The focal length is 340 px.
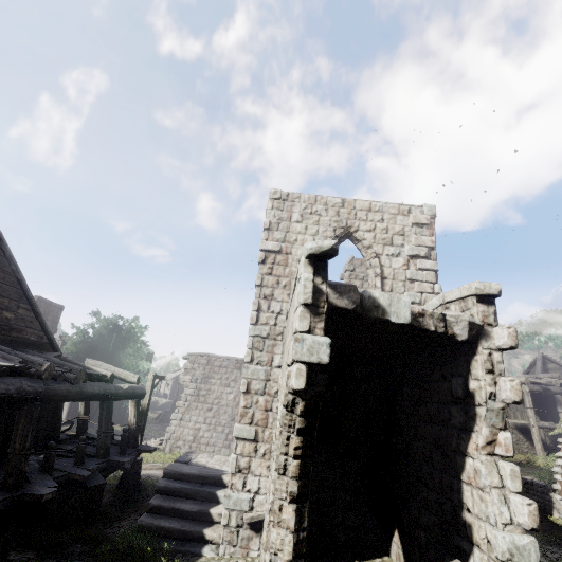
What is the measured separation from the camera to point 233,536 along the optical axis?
30.2 ft

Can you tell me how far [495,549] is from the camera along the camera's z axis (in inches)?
203

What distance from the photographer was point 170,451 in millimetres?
22757

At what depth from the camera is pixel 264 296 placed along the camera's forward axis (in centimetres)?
1114

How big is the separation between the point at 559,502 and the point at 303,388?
45.4 feet

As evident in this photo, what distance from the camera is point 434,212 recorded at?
12.3 meters

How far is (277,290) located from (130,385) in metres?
7.35

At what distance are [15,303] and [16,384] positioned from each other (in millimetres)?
3951

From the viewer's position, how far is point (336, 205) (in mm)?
12246

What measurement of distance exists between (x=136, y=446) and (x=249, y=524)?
6.71 metres

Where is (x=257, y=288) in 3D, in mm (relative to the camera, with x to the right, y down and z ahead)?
(-769, 220, 11224)

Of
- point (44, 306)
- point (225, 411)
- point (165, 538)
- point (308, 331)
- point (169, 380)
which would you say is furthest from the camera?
point (169, 380)

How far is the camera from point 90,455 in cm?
1142

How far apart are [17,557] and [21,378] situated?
168 inches

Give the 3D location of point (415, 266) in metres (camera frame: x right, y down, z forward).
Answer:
(4.54, -0.53, 11.64)

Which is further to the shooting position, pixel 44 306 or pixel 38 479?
pixel 44 306

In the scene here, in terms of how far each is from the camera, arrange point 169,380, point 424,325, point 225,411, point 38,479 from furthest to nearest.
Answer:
point 169,380, point 225,411, point 38,479, point 424,325

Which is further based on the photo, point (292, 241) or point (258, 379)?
point (292, 241)

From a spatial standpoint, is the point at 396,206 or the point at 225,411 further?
the point at 225,411

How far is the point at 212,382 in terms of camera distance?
2408 cm

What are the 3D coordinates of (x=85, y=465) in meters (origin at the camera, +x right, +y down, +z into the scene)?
(-5.88, 5.50, 10.24)

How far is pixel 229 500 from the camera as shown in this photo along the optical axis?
370 inches

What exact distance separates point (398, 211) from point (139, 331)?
26942 mm
